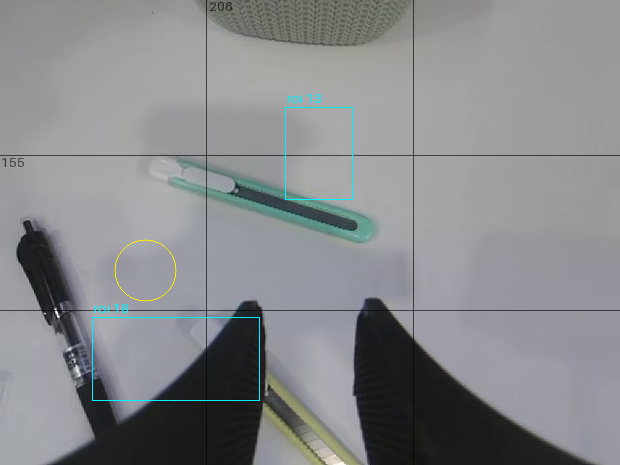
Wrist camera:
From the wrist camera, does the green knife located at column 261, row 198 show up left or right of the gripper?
left
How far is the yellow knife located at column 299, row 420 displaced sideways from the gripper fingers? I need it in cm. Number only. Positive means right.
-0.3
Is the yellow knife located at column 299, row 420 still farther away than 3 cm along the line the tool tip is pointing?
yes
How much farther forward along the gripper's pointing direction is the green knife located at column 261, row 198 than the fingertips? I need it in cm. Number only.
14.3
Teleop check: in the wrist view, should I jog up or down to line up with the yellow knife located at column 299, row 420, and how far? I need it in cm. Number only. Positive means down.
+11.3
